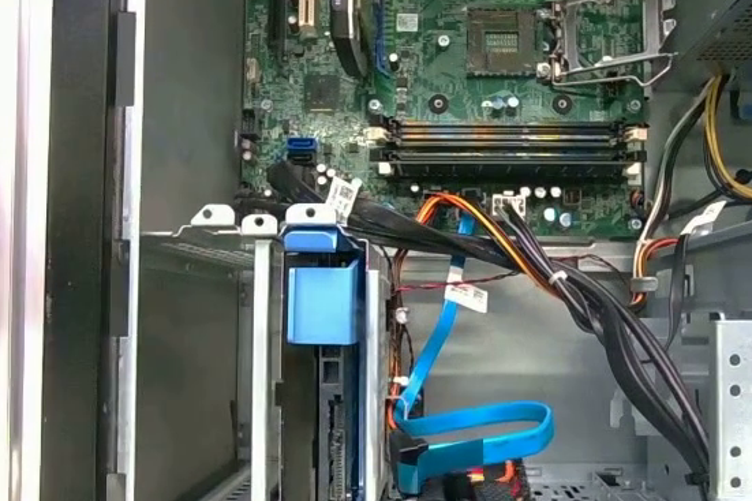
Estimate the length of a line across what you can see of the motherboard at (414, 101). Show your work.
Physical span: about 24.3 cm
Edges: (244, 101), (644, 101)
Span in the image = 644 - 244 = 400 px
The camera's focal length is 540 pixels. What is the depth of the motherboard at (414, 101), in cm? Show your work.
Depth = focal length * physical span / span in the image = 540 * 24.3 / 400 = 32.8 cm
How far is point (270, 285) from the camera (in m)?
0.19
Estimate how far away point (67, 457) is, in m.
0.17
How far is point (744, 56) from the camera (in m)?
0.29
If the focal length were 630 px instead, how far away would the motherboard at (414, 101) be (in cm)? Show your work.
Depth = focal length * physical span / span in the image = 630 * 24.3 / 400 = 38.3 cm
